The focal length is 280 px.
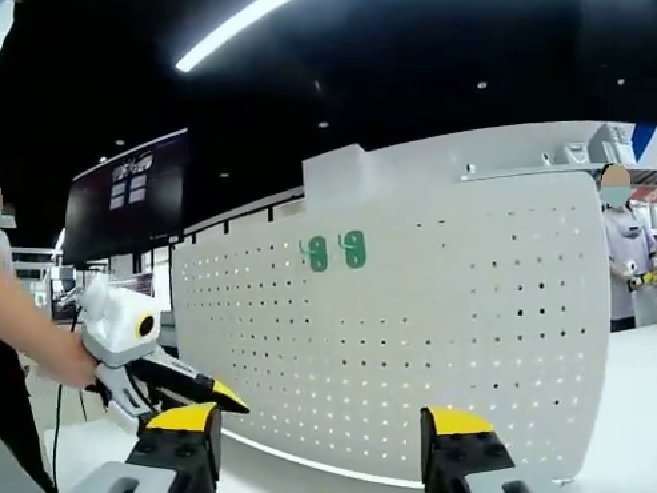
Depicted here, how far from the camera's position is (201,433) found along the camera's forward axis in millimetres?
68

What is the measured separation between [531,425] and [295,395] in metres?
0.316

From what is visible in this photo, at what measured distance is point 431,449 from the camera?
68mm

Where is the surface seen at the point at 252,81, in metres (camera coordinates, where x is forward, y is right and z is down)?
(2.168, -0.652, -1.504)

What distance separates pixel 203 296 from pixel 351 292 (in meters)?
0.292

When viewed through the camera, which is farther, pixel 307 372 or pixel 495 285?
pixel 307 372

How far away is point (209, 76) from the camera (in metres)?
2.004

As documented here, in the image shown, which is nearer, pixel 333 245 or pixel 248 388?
pixel 333 245

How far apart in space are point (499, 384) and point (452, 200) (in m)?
0.204

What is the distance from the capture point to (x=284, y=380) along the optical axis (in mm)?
367

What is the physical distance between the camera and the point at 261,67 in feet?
6.609

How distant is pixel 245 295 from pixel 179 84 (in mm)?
2530

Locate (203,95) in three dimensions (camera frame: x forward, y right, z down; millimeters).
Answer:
(2198, -1141, -1463)

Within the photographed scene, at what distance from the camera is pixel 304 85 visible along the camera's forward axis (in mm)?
2278

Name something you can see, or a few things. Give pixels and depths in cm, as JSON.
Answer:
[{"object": "pegboard", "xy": [407, 349], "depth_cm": 29.0}, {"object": "mounted hooks", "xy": [319, 255], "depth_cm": 35.7}]

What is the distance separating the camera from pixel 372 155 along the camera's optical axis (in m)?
3.072

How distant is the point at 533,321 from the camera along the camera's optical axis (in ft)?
0.741

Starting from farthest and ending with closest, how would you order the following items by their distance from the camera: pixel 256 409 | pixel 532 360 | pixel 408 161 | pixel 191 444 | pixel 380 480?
pixel 408 161 > pixel 256 409 > pixel 380 480 > pixel 532 360 > pixel 191 444
